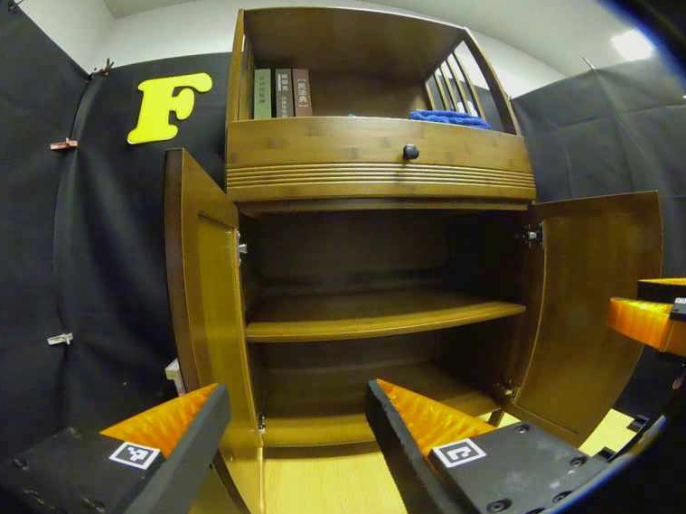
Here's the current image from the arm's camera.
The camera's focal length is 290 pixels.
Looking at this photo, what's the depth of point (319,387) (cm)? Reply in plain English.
The camera is separated from point (319,387) by 71.5 centimeters.
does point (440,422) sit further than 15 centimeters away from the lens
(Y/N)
N.
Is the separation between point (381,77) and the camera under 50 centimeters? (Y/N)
N.
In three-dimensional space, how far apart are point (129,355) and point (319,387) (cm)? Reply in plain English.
The distance separating point (129,355) and point (319,387) is roughly 64.7 centimeters.
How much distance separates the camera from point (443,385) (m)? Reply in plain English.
The estimated depth of point (443,385) from the camera is 0.686 meters.
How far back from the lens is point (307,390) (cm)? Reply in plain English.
Relative to the camera, point (307,390) sits at a depth of 69.5 centimeters.
